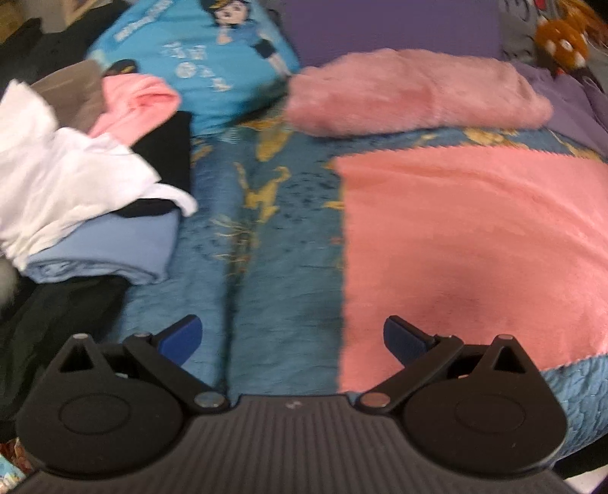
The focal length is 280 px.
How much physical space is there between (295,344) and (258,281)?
94 millimetres

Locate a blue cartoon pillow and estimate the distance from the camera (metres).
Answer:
[198,57], 0.410 metres

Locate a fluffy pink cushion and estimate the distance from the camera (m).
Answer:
(410, 91), 0.324 m

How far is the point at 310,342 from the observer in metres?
0.258

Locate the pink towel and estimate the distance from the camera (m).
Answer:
(475, 247), 0.245 m

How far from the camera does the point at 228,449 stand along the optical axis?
0.144ft

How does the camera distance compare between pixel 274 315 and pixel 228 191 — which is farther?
pixel 228 191

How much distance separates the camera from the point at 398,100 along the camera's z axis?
32.6 centimetres

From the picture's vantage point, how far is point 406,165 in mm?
326

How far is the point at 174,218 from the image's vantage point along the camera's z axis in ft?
1.213

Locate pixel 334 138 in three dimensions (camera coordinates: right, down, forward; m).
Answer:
(0.062, -0.166, 0.401)

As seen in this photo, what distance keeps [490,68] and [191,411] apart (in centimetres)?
58.6

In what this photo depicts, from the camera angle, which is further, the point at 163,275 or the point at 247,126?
the point at 247,126

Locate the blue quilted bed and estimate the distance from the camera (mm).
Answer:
[274,258], 329 mm

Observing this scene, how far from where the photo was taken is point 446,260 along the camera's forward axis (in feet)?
0.815

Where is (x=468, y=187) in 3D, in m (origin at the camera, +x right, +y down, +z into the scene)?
(0.208, -0.073, 0.283)

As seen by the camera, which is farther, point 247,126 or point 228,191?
point 247,126

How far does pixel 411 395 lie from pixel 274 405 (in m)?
0.036

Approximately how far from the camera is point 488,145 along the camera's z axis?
1.030 ft

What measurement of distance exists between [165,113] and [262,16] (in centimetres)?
30.2

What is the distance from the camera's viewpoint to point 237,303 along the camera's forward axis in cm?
35.2
